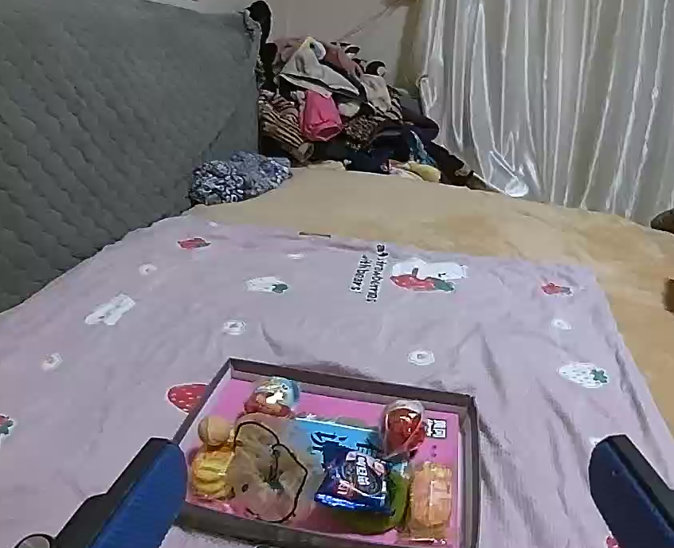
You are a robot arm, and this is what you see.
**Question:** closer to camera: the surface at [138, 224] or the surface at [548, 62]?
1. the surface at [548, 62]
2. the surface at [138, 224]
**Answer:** 2. the surface at [138, 224]

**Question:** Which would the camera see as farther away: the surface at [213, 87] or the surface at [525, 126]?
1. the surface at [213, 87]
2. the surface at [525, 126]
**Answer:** 2. the surface at [525, 126]

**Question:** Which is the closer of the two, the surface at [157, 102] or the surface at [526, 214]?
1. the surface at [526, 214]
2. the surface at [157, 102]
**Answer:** 2. the surface at [157, 102]

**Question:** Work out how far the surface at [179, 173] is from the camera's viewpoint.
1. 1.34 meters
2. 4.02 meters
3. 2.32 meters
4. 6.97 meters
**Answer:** 1. 1.34 meters

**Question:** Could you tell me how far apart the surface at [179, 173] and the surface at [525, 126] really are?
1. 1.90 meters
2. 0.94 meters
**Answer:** 1. 1.90 meters

